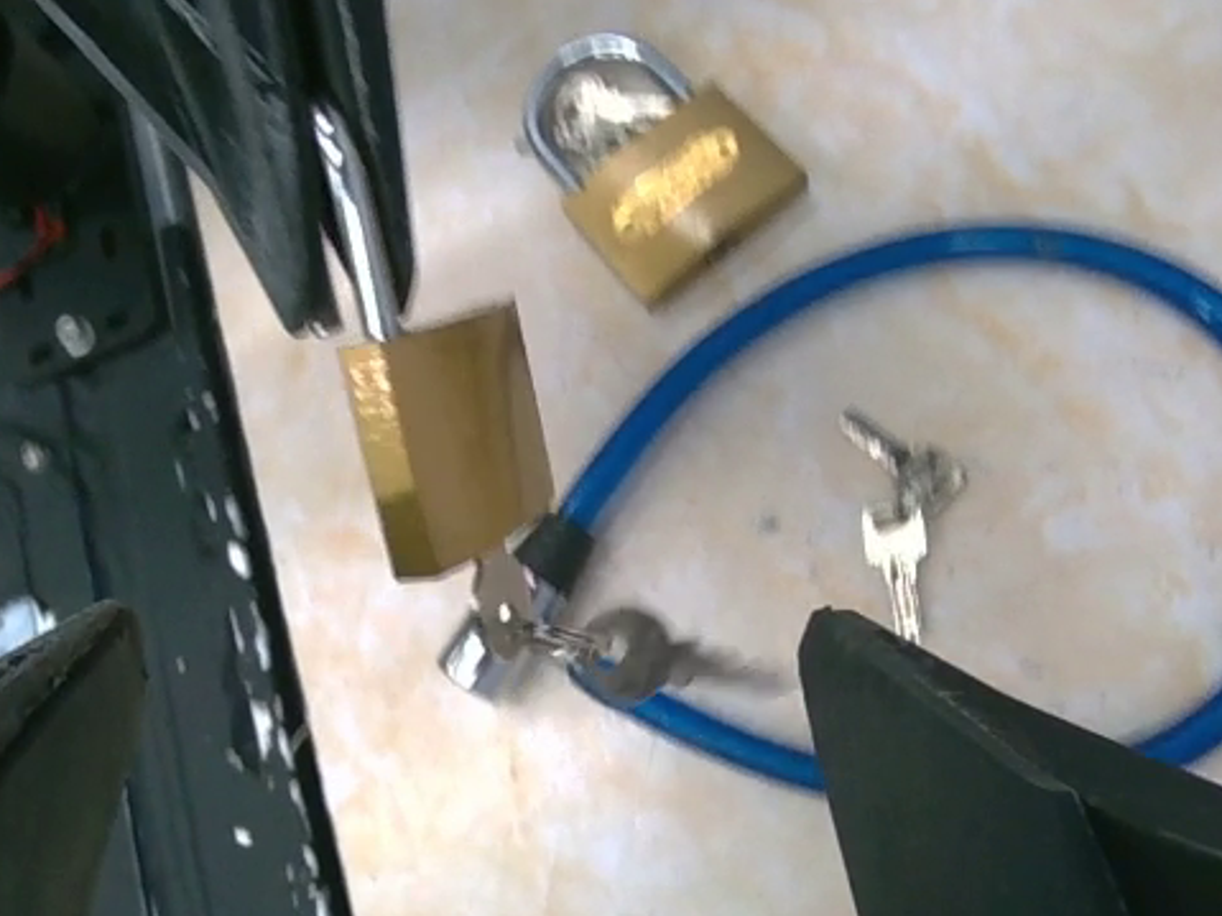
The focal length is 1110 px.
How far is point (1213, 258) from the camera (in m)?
0.325
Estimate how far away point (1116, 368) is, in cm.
32.5
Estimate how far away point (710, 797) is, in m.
0.329
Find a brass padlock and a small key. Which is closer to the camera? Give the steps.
Brass padlock: pixel (667, 164), depth ≈ 36.5 cm
Small key: pixel (891, 534), depth ≈ 33.0 cm
Compare the depths: 33.0 < 36.5
Closer: small key
